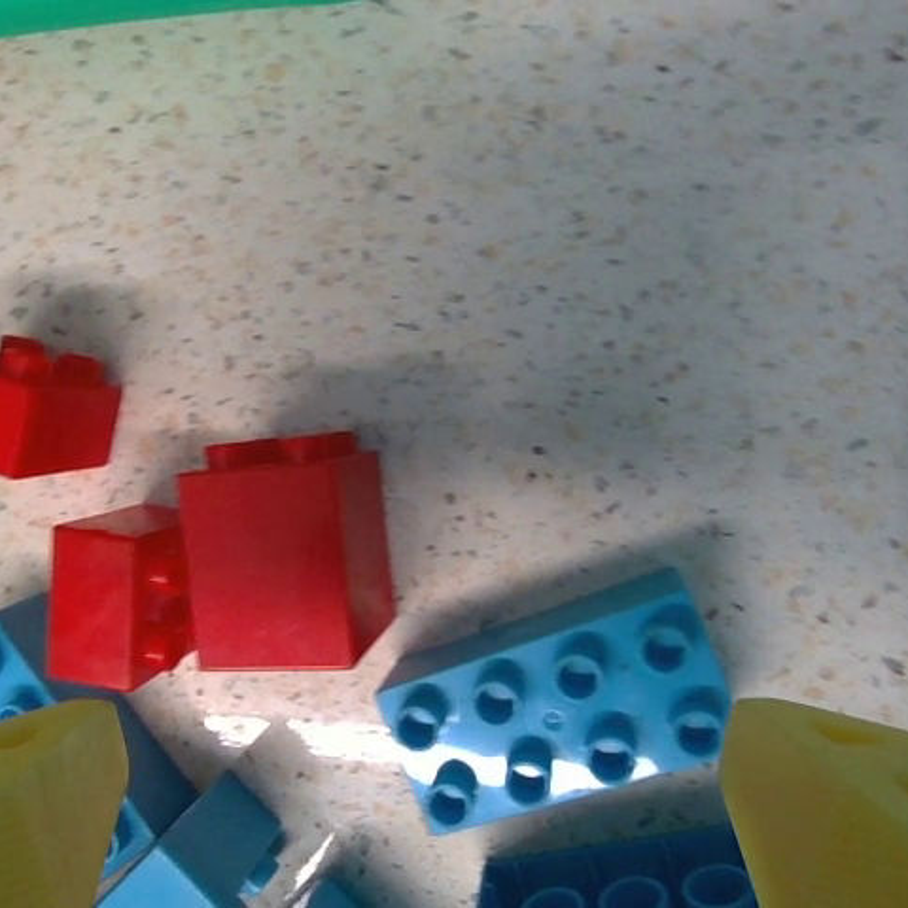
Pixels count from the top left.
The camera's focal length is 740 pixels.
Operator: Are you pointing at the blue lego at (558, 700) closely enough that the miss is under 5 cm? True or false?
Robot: True.
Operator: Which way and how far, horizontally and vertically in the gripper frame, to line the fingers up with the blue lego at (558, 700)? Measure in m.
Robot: right: 0.026 and down: 0.029
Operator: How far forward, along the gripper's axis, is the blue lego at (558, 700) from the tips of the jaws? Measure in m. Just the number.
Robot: 0.036
